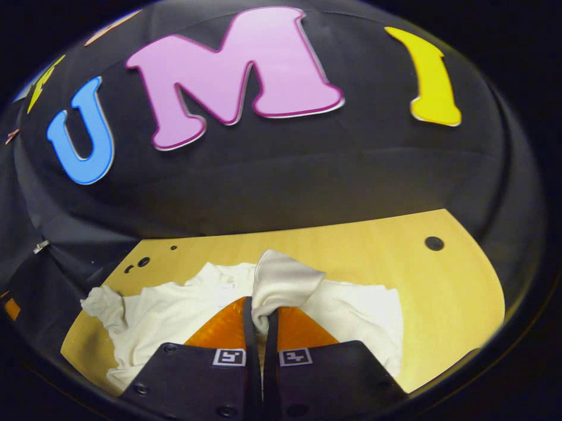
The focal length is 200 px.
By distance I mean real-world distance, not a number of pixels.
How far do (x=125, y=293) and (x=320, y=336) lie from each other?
1.939 ft

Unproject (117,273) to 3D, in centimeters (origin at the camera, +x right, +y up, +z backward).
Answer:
(-57.0, -25.6, -45.7)

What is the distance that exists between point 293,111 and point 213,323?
1.129ft

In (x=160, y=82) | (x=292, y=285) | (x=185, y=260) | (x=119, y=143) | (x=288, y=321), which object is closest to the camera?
(x=288, y=321)

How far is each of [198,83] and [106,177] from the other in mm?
378

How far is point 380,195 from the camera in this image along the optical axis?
0.44 meters

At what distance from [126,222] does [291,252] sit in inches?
21.85

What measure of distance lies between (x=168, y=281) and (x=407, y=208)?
2.348 feet

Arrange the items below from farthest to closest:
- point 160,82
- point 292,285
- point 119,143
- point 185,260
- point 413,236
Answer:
point 185,260 → point 413,236 → point 119,143 → point 160,82 → point 292,285

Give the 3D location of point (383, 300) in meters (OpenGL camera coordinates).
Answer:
(0.185, -0.172, -0.265)

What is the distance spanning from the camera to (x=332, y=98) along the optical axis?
0.893 feet

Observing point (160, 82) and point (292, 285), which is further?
point (160, 82)

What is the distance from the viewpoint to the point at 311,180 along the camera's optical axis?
1.337 ft

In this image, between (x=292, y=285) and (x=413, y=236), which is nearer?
(x=292, y=285)

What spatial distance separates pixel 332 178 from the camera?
0.40 m

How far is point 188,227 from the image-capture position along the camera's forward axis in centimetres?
52.5

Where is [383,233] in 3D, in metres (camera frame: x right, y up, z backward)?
(0.268, -0.063, -0.440)

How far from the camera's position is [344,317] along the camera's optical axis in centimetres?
24.4

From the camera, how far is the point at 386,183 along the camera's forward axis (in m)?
0.41

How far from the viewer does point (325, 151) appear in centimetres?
35.3

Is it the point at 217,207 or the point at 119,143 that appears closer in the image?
the point at 119,143

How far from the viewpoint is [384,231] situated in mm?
444

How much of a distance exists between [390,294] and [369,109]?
1.237 ft
